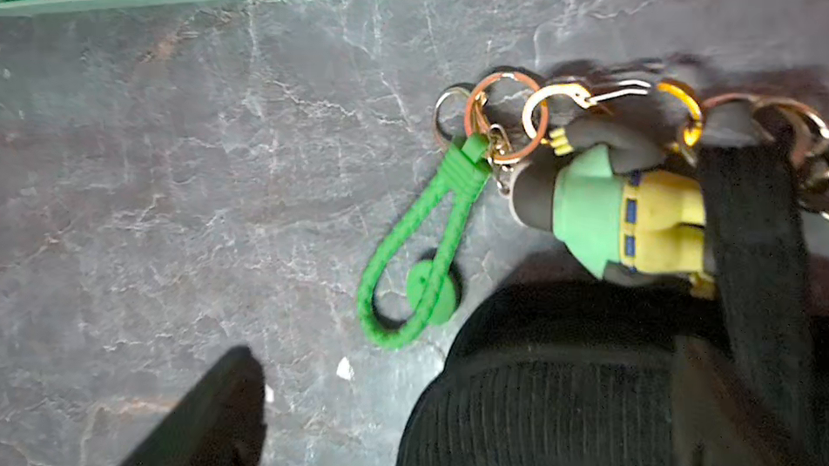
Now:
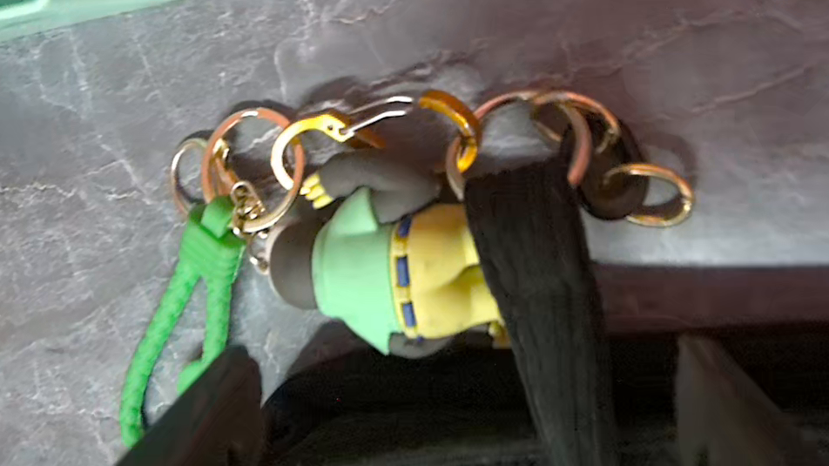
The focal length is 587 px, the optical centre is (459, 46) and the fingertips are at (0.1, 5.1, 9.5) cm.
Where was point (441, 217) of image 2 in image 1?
[665, 178]
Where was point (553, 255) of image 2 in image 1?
[772, 216]
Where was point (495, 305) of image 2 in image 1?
[704, 254]
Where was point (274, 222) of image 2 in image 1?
[517, 161]
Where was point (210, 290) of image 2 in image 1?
[453, 204]
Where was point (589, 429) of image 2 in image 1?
[791, 354]
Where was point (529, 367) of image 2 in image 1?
[733, 299]
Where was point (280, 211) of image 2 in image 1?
[524, 153]
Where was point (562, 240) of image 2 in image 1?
[783, 206]
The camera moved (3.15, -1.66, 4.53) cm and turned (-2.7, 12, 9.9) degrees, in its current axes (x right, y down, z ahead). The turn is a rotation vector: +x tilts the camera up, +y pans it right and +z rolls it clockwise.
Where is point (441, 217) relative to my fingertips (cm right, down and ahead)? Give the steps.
In image 1: (665, 178)
Lens distortion: small
With the camera's turn undone = (665, 178) rotated by (2.7, -12, -9.9) degrees = (550, 118)
Shift in x = 550 - 441 = 109 px
Pixels from centre = 550 - 459 = 91 px
Depth = (focal length * move right - pixels from centre * move ahead) / shift = (587 * 3.15 - 91 * 4.53) / 109 = (1849.05 - 412.23) / 109 = 1436.82 / 109 = 13.2 cm
Right of the camera ~ -0.4 cm
Down from the camera ~ 3.6 cm
From the fingertips = (right, down, depth) - fingertips = (-0.4, 3.6, 13.2) - (0.1, 5.1, 9.5) = (-0.5, -1.5, 3.7) cm
Between the fingers? no
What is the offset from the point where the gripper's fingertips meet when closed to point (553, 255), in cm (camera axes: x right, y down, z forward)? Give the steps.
In image 1: (772, 216)
Lens distortion: small
With the camera's turn undone = (772, 216) rotated by (2.7, -12, -9.9) degrees = (646, 133)
Shift in y = 133 - 255 = -122 px
Pixels from centre = 133 - 46 = 87 px
Depth = (focal length * move down - pixels from centre * move ahead) / shift = (587 * (-1.66) - 87 * 4.53) / (-122) = (-974.42 - 394.11) / (-122) = -1368.53 / (-122) = 11.2 cm
Right of the camera ~ 1.8 cm
Down from the camera ~ 3.7 cm
From the fingertips = (right, down, depth) - fingertips = (1.8, 3.7, 11.2) - (0.1, 5.1, 9.5) = (1.7, -1.4, 1.7) cm
Between the fingers? no
